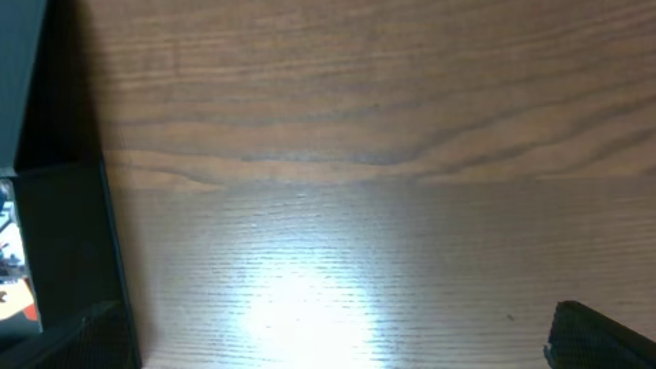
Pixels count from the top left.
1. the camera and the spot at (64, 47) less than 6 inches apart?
No.
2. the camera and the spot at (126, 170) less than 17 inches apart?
Yes.
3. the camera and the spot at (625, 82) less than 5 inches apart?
No.
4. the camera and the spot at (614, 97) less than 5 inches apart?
No.
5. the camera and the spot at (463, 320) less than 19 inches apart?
Yes.
